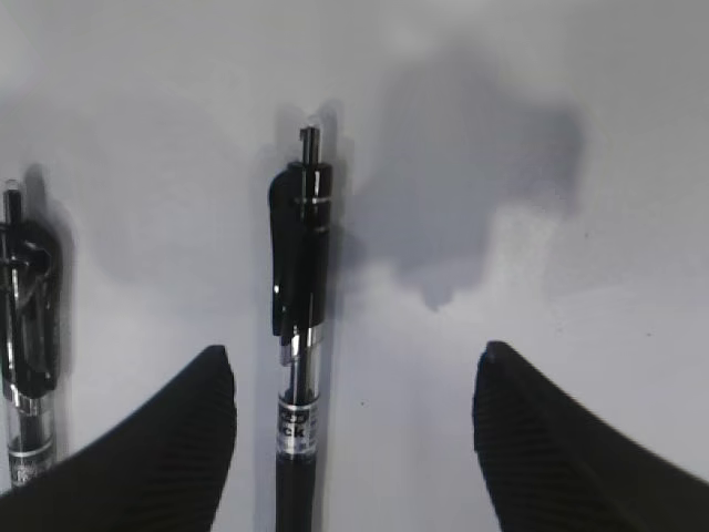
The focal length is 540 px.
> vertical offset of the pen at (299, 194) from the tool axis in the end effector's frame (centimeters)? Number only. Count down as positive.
-2.9
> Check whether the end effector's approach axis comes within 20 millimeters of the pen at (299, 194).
No.
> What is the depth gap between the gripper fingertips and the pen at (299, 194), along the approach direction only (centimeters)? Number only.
3.0
